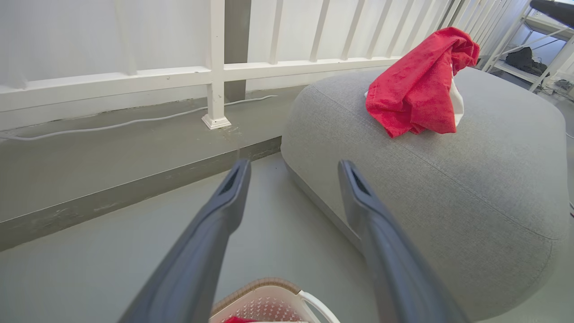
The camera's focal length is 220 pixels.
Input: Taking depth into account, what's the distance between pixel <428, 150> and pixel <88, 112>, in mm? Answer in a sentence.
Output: distance from pixel <428, 150> to pixel <88, 112> is roughly 911 millimeters
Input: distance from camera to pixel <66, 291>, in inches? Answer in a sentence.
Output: Looking through the camera, pixel <66, 291> is about 14.7 inches away.
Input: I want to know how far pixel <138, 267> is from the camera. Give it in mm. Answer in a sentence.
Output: Relative to the camera, pixel <138, 267> sits at a depth of 431 millimeters.
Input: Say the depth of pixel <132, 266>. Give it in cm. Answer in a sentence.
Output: From where the picture was taken, pixel <132, 266> is about 43.0 centimeters away.
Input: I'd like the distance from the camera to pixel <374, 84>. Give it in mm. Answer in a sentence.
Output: The depth of pixel <374, 84> is 421 millimeters.
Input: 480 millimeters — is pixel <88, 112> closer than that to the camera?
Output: no
